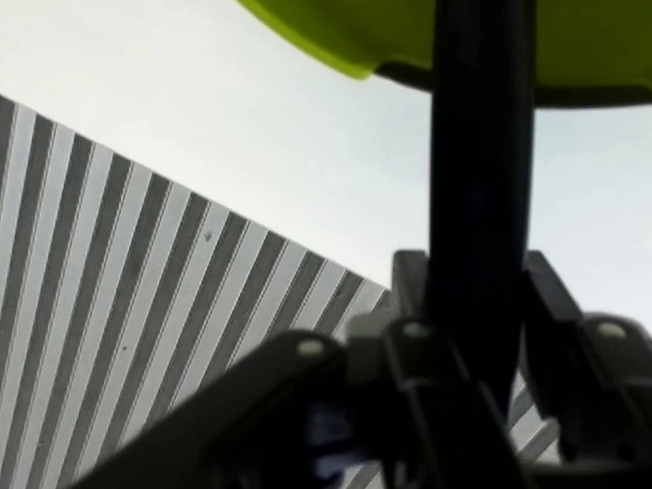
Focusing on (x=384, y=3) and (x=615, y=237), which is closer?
(x=384, y=3)

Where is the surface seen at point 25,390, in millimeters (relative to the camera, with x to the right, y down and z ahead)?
(-674, 327, 1677)

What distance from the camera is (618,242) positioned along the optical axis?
0.260m

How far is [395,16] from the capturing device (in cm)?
17.4

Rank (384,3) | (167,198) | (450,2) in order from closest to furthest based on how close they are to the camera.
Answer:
(450,2) < (384,3) < (167,198)

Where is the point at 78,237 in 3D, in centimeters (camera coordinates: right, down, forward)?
(-45.5, -1.3, 136.6)

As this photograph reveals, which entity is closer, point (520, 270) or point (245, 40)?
point (520, 270)

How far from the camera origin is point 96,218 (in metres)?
1.329

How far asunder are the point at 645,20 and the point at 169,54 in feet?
0.545

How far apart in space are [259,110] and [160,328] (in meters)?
1.233

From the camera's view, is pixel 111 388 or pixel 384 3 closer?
pixel 384 3

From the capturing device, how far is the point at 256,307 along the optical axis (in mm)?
1349

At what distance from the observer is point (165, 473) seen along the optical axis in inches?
3.64

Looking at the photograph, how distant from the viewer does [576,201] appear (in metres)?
0.256

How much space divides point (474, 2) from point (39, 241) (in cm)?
138.9

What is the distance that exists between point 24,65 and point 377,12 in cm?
17.3

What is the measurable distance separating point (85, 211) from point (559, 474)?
1.318 m

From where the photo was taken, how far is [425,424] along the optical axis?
94 mm

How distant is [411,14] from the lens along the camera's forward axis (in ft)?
0.575

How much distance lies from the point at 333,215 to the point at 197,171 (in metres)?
0.057

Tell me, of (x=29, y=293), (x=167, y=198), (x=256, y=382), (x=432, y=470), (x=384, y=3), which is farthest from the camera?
(x=29, y=293)

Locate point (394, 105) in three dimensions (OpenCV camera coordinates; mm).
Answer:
(24, -48, 255)

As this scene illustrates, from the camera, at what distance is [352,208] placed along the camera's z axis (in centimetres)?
28.3
